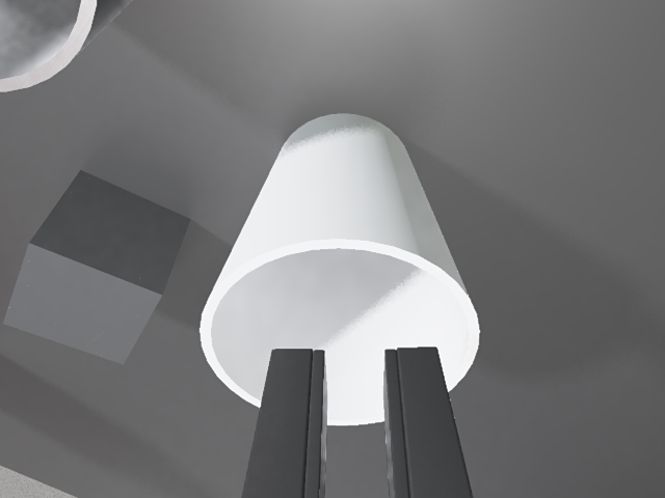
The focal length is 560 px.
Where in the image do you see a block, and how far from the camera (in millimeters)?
(97,269), 212 millimeters

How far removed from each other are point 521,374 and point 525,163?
0.143 m

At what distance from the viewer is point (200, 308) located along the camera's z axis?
0.966 feet

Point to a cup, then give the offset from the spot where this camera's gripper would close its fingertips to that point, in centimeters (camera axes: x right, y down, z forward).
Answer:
[339, 289], offset (-0.2, -0.8, 11.9)

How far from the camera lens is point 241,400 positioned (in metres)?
0.345

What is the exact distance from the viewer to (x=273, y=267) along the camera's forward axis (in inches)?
8.60

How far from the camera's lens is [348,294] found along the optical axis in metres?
0.228

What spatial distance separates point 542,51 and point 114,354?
0.687 feet

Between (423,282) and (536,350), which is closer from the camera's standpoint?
(423,282)

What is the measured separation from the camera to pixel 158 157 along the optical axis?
0.237 m

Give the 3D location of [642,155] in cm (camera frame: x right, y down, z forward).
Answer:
(12.9, -3.9, 22.9)

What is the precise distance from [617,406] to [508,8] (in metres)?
0.258

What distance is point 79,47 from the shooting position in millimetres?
128

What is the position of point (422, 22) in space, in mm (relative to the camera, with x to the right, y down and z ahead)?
(32, -80, 199)

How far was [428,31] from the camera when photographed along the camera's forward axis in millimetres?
201

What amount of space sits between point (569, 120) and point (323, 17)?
0.104m

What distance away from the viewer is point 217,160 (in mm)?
237

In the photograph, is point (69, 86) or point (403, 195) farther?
point (69, 86)
